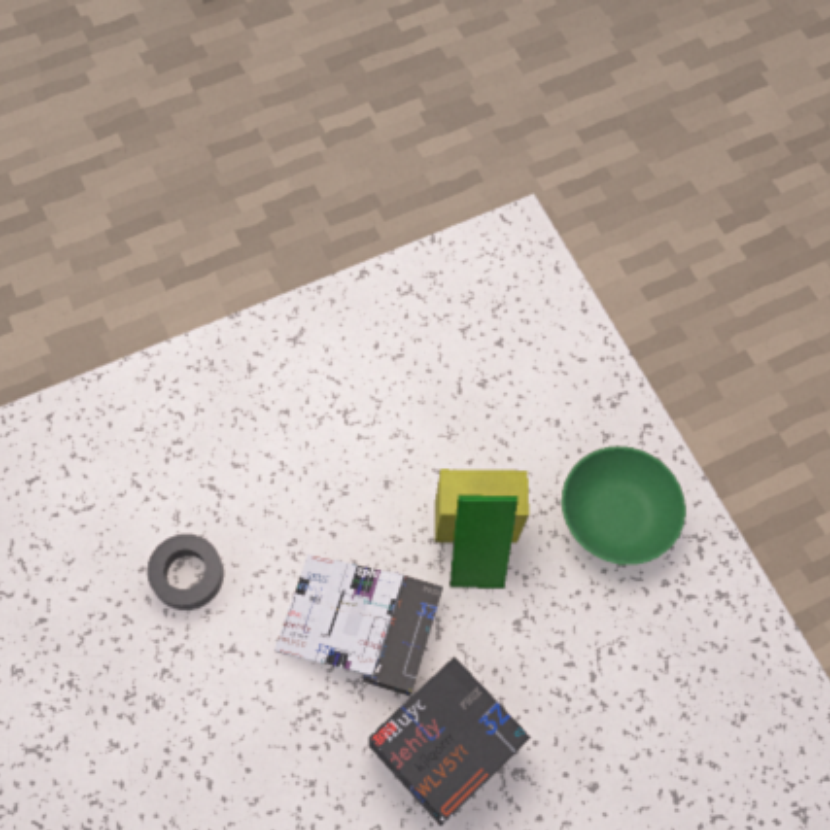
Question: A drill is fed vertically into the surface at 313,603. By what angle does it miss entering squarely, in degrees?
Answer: approximately 17 degrees

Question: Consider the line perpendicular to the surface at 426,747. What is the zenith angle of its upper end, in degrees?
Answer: approximately 0 degrees

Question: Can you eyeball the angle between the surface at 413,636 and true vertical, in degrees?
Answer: approximately 90 degrees

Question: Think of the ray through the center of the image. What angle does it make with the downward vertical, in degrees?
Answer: approximately 23 degrees

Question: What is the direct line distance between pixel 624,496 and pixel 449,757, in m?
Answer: approximately 0.27 m

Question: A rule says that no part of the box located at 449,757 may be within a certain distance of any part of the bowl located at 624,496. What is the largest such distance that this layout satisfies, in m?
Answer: approximately 0.14 m

